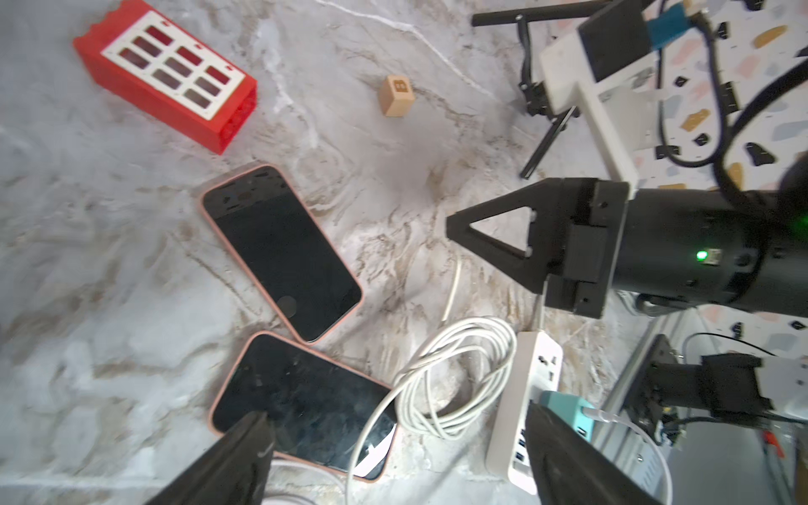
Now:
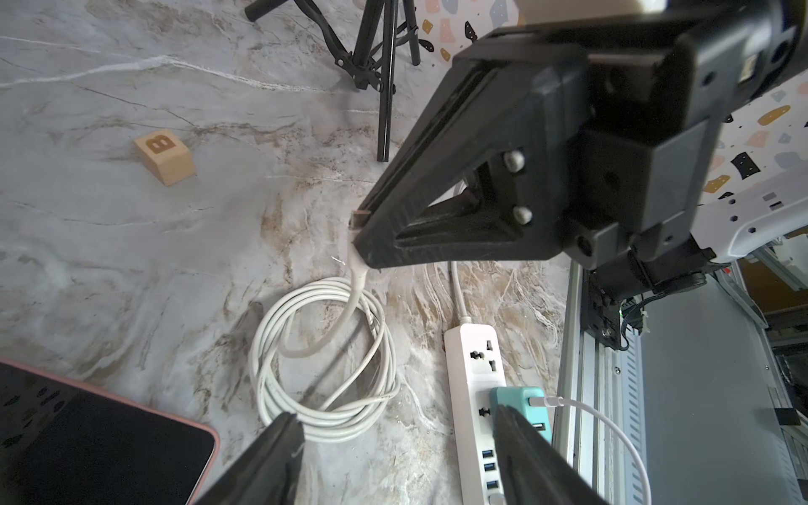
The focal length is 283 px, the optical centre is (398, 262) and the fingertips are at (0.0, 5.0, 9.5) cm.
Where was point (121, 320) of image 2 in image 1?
[334, 187]
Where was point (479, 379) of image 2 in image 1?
[538, 378]
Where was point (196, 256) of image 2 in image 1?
[384, 172]
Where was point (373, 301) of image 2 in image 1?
[476, 273]
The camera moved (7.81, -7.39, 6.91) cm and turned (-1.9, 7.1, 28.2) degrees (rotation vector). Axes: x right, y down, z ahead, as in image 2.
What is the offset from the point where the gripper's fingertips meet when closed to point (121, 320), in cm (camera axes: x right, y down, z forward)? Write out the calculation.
Same point in image 1: (334, 187)
Lens distortion: small
With the camera's turn undone = (334, 187) rotated by (1.9, -7.1, -28.2) degrees = (264, 224)
Shift in x = 264 - 121 = 143 px
Pixels from centre = 264 - 398 = -134 px
Depth = (focal length * move right - pixels from centre * move ahead) / shift = (283 * 7.81 - (-134) * 6.91) / 143 = (2210.23 - (-925.94)) / 143 = 3136.17 / 143 = 21.9 cm
Right of the camera: about -21.5 cm
Down from the camera: about 4.1 cm
Offset = (right, down, depth) - fingertips = (-21.5, 4.1, 21.9) - (0.0, 5.0, 9.5) = (-21.5, -0.9, 12.4) cm
Between the fingers? no
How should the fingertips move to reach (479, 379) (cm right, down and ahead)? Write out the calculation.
Same point in image 1: (538, 378)
Lens distortion: small
With the camera's turn undone = (538, 378) rotated by (1.9, -7.1, -28.2) degrees = (529, 295)
Shift in y = 295 - 379 = -84 px
Pixels from centre = 295 - 262 = 33 px
Depth = (focal length * move down - pixels from centre * move ahead) / shift = (283 * (-7.39) - 33 * 6.91) / (-84) = (-2091.37 - 228.03) / (-84) = -2319.4 / (-84) = 27.6 cm
Right of the camera: about 7.9 cm
Down from the camera: about 10.6 cm
Offset = (right, down, depth) - fingertips = (7.9, 10.6, 27.6) - (0.0, 5.0, 9.5) = (7.9, 5.6, 18.1) cm
Between the fingers? no
